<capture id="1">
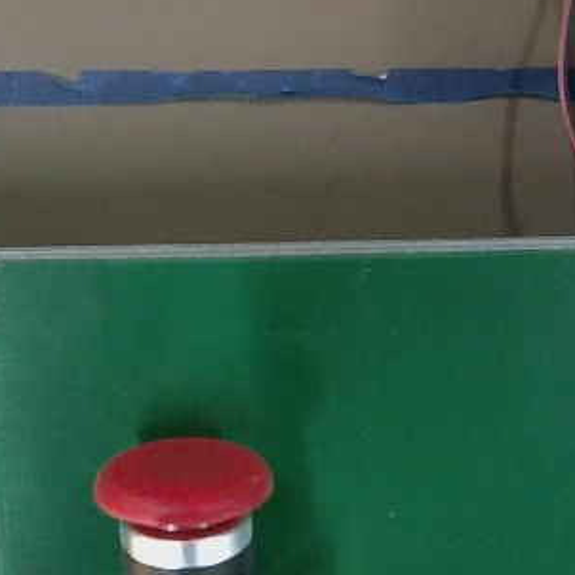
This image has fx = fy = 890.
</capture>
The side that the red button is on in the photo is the left.
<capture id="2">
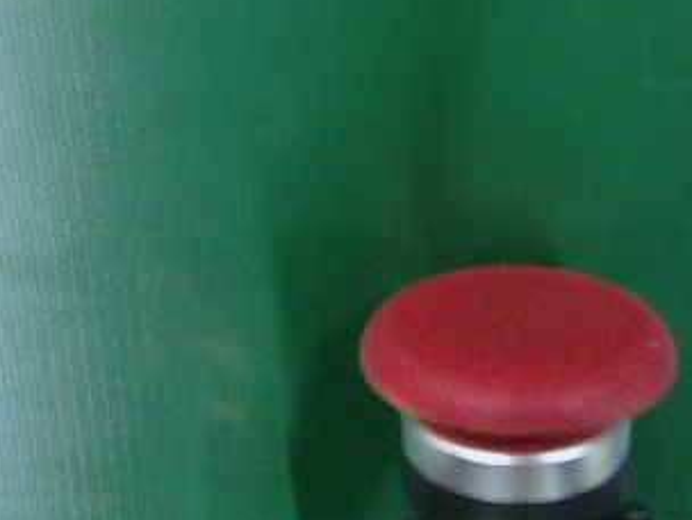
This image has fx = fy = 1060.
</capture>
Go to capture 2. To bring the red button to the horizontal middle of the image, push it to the left.
